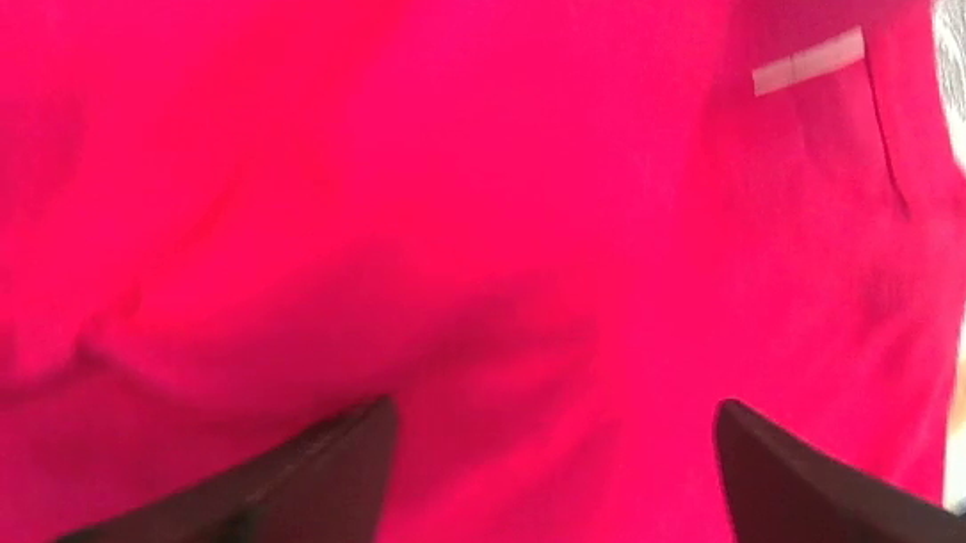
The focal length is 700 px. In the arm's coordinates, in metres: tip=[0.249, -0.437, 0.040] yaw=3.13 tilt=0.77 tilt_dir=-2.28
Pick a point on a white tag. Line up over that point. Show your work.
White tag: at (810, 61)
Where the gripper would land: (506, 383)
Offset right in the picture ≈ 0.090 m
Offset up in the picture ≈ 0.074 m
Picture right, in the arm's axes = (cos(yaw), sin(yaw)) = (cos(3.13), sin(3.13)) = (-1.000, 0.012)
Picture up, in the arm's axes = (-sin(yaw), cos(yaw)) = (-0.012, -1.000)
Move = offset right × picture right + offset up × picture up = 0.090 × (-1.000, 0.012) + 0.074 × (-0.012, -1.000) = (-0.091, -0.073) m
Target = tip + move = (0.249, -0.437) + (-0.091, -0.073) = (0.158, -0.510) m
Distance to move = √((-0.091)² + (-0.073)²) = 0.117 m
Lined up before the move (within 0.02 m)? 0.117 ≥ 0.02, so no
